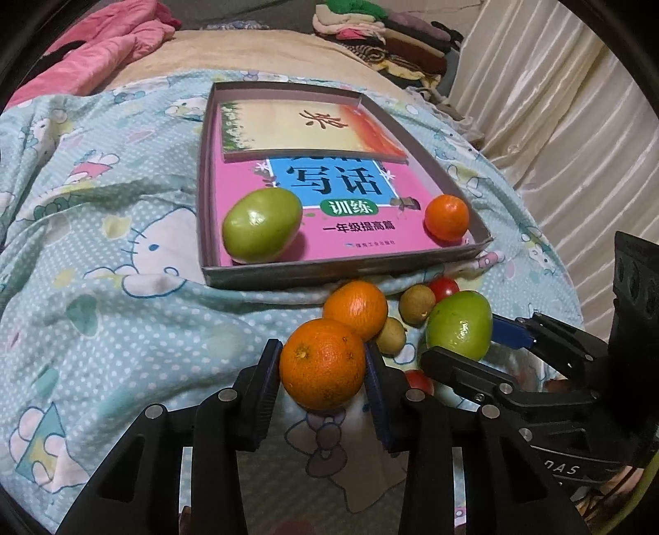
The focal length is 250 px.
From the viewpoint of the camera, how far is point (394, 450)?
6.4 cm

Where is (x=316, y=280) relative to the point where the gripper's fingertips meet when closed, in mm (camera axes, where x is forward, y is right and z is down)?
(12, -4, -35)

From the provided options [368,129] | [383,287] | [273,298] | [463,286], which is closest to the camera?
[273,298]

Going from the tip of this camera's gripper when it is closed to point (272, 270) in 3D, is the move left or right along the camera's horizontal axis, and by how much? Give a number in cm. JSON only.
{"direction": "left", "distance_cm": 2.5}

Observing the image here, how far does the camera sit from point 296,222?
137mm

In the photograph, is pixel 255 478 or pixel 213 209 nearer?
pixel 255 478

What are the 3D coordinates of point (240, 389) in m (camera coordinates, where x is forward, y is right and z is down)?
(0.081, -0.030, 0.038)

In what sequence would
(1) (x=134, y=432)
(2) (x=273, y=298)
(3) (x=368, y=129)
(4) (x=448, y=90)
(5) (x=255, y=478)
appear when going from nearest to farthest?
(1) (x=134, y=432)
(5) (x=255, y=478)
(2) (x=273, y=298)
(3) (x=368, y=129)
(4) (x=448, y=90)

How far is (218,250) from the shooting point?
14.5 centimetres

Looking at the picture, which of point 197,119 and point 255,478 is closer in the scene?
point 255,478

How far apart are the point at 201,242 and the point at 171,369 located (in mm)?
63

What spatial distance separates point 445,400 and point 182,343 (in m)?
0.17

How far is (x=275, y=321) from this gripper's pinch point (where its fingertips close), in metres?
0.03

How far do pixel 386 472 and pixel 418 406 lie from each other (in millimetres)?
82

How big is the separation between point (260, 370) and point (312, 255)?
8.9 cm

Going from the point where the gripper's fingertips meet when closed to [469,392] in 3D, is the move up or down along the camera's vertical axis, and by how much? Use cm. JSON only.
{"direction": "down", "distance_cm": 1.8}

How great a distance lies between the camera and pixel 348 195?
0.20 m

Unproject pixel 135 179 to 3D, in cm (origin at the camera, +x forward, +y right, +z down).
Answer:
(13.7, -13.9, -7.5)

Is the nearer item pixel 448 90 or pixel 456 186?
pixel 456 186

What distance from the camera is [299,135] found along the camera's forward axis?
0.22 m

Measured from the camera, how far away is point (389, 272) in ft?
0.53

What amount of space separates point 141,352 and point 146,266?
60mm

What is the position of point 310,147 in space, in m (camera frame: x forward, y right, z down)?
(0.217, -0.013, -0.128)

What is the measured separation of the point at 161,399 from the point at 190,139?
221 mm

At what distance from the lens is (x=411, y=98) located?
0.55m

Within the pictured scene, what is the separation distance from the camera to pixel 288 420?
0.11m

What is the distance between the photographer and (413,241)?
0.20 metres
